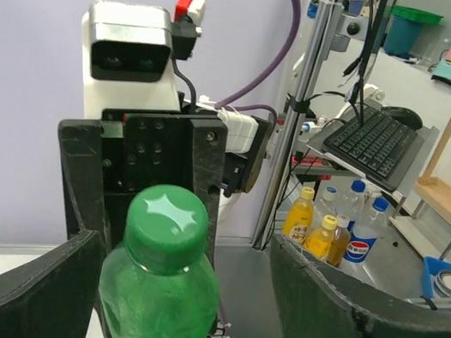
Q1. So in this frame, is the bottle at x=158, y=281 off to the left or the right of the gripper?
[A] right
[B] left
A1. [B]

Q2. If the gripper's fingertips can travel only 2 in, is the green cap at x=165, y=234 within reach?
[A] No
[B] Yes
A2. [B]

